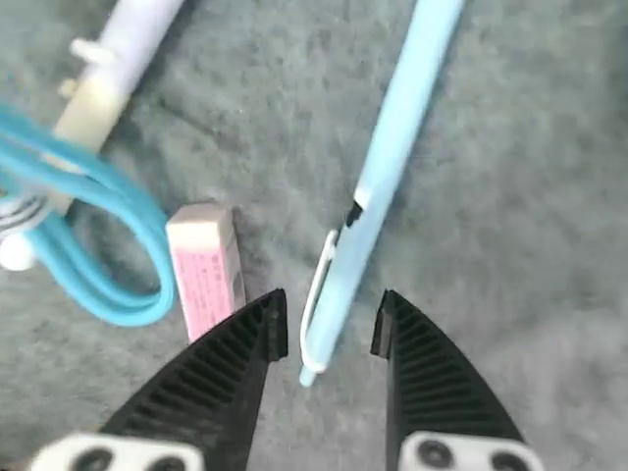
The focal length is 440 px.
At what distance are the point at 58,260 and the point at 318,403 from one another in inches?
4.14

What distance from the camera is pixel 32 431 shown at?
0.626ft

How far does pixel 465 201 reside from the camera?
5.26 inches

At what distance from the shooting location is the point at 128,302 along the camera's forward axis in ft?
0.488

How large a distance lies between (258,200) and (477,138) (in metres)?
0.067

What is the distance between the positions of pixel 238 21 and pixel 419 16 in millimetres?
46

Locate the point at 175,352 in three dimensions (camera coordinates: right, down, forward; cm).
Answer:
(-5.6, 4.4, 16.7)

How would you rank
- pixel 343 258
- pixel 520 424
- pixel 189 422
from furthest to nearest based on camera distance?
pixel 520 424, pixel 343 258, pixel 189 422

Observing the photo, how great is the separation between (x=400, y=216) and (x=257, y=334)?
0.187ft

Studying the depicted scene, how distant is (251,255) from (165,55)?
6.4 cm

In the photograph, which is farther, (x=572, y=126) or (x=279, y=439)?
(x=279, y=439)

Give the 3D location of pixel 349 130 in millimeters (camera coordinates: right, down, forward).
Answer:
(8, -30, 126)

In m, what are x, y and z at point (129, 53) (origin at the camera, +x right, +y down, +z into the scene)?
(-0.050, -0.046, 0.113)

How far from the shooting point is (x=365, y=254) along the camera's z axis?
138 mm

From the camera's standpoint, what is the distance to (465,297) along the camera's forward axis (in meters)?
0.148

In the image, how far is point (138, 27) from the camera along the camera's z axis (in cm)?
11.1

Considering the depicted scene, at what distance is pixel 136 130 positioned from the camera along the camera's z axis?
129 millimetres

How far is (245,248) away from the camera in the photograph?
145mm

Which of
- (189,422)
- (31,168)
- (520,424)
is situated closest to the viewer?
(189,422)

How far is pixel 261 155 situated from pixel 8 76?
0.074 meters

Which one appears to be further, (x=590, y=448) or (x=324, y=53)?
(x=590, y=448)

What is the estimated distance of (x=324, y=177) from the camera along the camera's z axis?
0.436 feet

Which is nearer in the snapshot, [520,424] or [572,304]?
[572,304]
